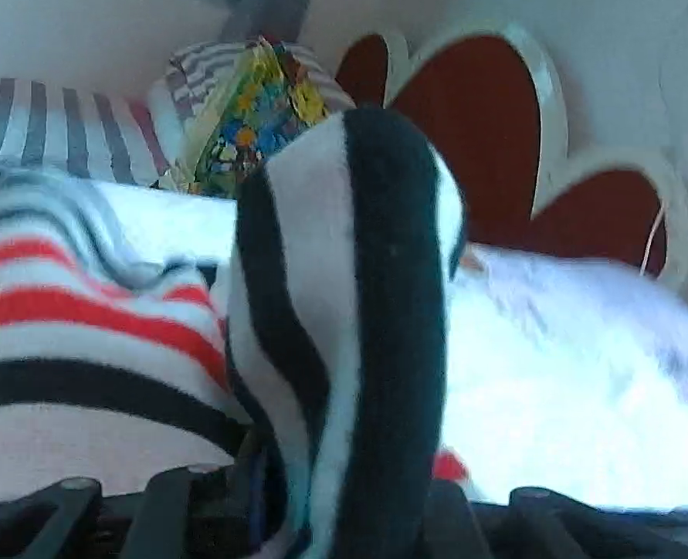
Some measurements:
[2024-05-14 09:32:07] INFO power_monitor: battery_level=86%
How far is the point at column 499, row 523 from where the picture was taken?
3.4 inches
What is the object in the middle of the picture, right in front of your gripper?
It is a black and white striped piece of fabric that looks like a sock.
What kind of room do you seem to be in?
A bedroom
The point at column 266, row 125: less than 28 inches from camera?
nope
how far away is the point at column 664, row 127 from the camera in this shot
40.6 inches
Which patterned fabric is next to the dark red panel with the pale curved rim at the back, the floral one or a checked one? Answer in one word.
Floral
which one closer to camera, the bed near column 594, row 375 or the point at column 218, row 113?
the bed near column 594, row 375
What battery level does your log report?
The log reports a battery level of 86%.
